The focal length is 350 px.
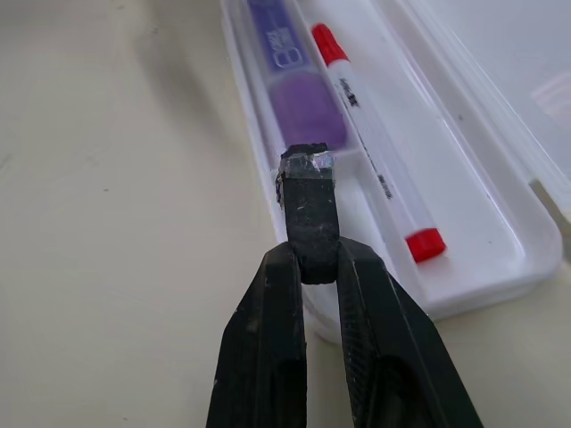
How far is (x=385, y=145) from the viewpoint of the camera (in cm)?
14.5

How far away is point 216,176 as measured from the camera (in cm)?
15.4

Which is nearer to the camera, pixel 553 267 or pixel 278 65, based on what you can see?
pixel 553 267

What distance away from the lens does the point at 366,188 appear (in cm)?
13.7

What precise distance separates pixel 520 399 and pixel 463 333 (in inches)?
0.94

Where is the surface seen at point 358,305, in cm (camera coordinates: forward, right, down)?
(7.1, 1.5, 1.8)

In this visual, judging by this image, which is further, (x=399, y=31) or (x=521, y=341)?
(x=399, y=31)

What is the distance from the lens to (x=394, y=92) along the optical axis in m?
0.159

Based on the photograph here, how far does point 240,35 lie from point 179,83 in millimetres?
42

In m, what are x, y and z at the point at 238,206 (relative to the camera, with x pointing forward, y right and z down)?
(0.146, -0.018, -0.004)

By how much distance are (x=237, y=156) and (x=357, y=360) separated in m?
0.110

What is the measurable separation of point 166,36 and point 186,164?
0.314ft

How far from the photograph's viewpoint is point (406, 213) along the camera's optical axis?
0.427 ft

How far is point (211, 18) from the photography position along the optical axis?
206 mm

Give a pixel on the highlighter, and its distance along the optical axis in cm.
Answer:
(303, 99), 15.5 cm

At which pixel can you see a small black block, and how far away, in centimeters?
[312,209], 9.8 centimeters

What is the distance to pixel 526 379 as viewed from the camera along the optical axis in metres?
0.111

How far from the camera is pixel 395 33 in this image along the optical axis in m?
0.176
